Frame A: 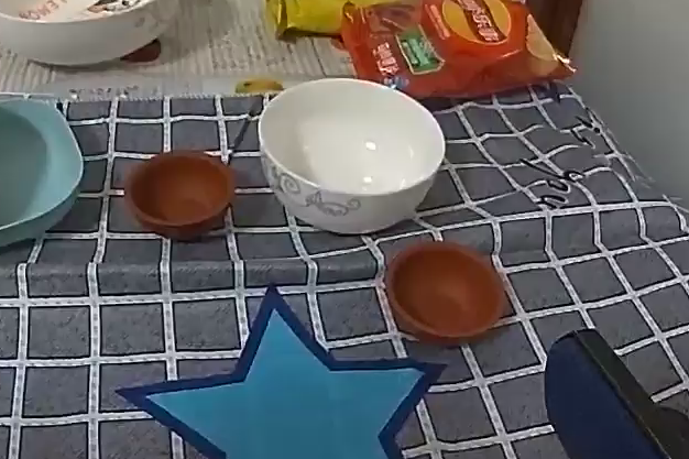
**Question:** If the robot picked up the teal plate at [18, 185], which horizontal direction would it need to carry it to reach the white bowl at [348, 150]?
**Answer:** right

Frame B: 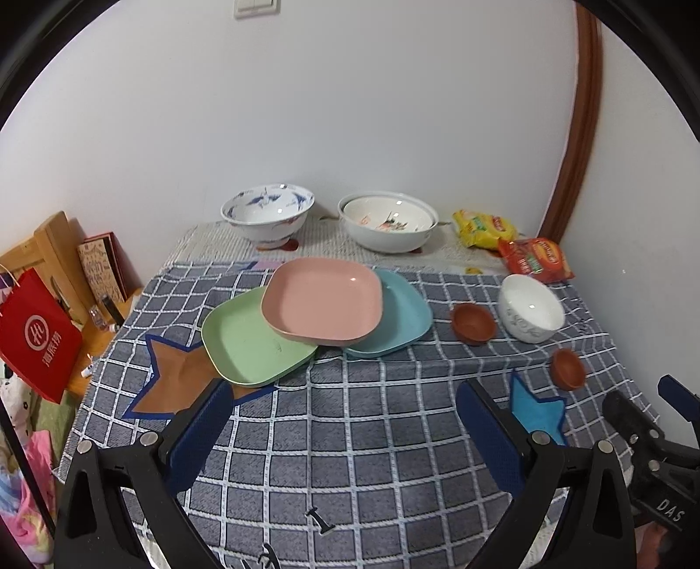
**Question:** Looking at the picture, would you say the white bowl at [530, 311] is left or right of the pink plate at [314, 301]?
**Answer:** right

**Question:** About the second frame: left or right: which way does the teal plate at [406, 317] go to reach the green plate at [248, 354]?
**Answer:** left

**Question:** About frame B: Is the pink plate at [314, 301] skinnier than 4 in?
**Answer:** no

